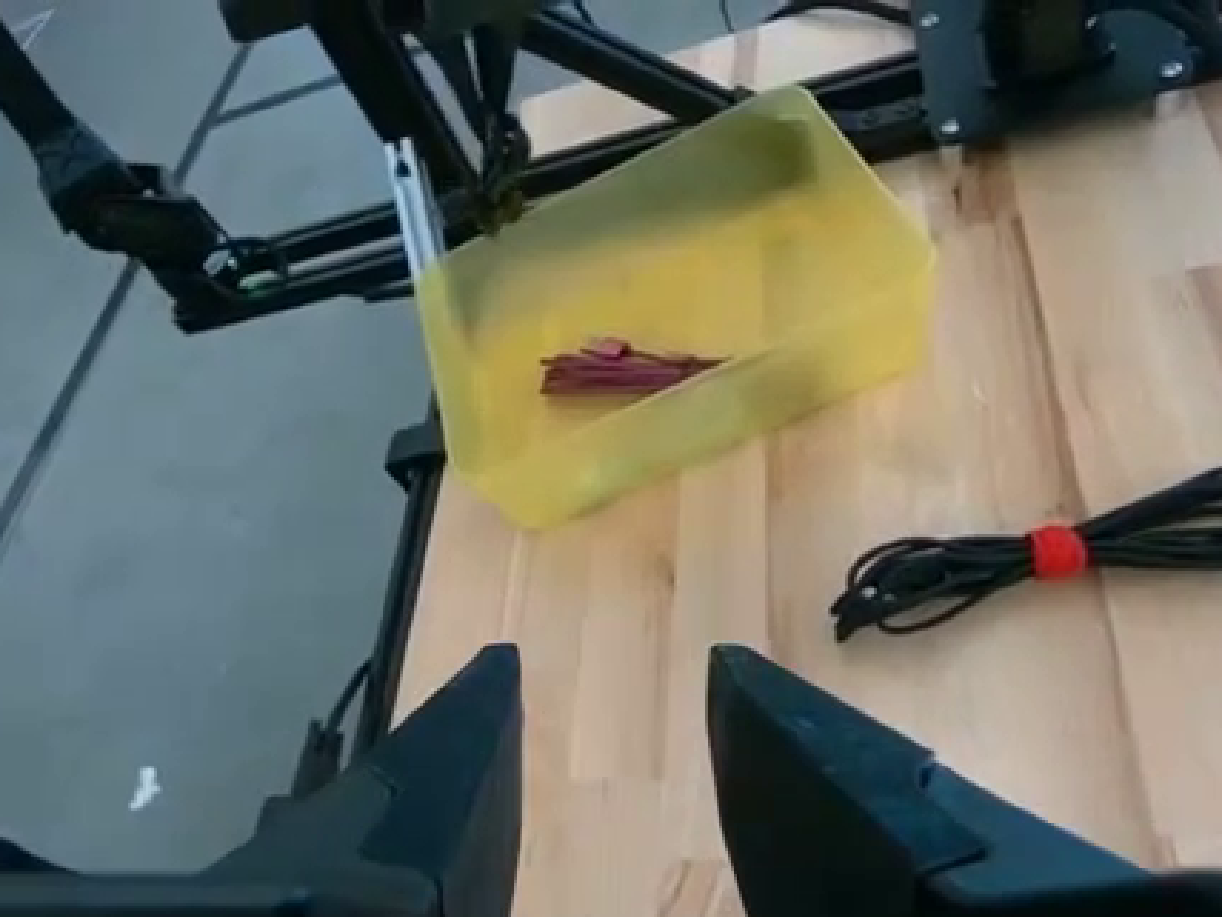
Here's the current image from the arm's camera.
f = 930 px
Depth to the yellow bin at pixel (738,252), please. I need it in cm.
Roughly 56.8 cm.
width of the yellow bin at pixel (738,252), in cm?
The yellow bin at pixel (738,252): about 25.8 cm.
